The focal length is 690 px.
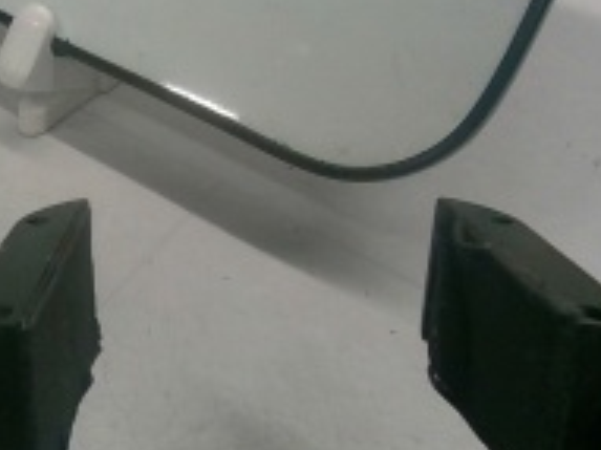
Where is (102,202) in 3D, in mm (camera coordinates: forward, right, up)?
(178, -53, 6)

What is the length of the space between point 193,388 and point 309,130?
0.064m

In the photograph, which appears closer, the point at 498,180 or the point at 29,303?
the point at 29,303

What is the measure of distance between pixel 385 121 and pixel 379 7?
0.025 meters

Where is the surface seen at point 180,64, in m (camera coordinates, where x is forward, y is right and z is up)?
(0.166, -0.030, 0.040)

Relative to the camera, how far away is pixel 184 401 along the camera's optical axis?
0.146 meters

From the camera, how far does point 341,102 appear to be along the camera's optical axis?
0.157 meters

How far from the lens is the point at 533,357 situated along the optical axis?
0.265 ft

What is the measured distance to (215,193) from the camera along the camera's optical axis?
0.611ft

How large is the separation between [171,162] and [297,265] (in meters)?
0.049

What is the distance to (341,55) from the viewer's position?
156mm

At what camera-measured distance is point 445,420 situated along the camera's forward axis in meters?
0.153

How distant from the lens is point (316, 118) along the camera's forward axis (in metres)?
0.158

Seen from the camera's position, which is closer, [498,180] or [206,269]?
[206,269]

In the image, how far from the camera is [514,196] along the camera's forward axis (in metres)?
0.199

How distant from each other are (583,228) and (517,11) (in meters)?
0.073

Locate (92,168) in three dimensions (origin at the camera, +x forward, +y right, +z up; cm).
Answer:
(18.6, -5.8, 1.6)

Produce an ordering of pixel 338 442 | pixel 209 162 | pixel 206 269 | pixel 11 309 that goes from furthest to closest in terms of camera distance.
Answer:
pixel 209 162, pixel 206 269, pixel 338 442, pixel 11 309

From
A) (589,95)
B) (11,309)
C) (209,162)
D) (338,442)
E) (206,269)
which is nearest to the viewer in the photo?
(11,309)

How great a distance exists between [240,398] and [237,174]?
0.220 ft

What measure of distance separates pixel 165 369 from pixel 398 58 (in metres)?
0.085

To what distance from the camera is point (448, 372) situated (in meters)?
0.100

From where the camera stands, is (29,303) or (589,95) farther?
(589,95)
